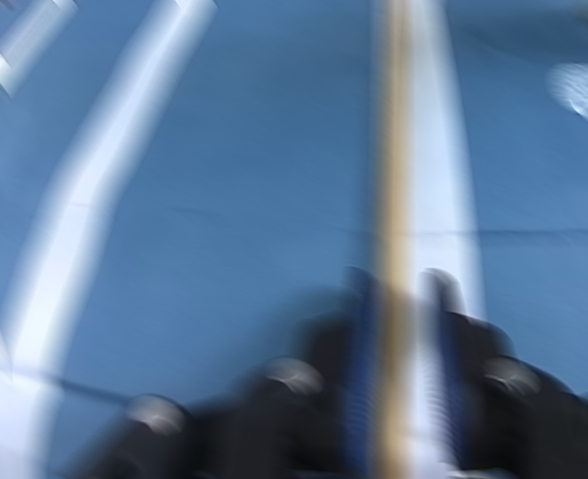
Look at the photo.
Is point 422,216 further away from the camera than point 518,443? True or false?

true

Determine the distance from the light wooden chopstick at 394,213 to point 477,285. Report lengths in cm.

3.3

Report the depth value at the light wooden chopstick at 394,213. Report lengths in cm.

13.5

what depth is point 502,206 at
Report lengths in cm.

13.3

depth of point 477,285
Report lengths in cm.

12.1

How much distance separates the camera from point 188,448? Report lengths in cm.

7.5

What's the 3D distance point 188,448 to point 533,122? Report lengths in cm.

15.6

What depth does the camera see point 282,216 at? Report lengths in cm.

14.5

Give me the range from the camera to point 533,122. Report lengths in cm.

15.0

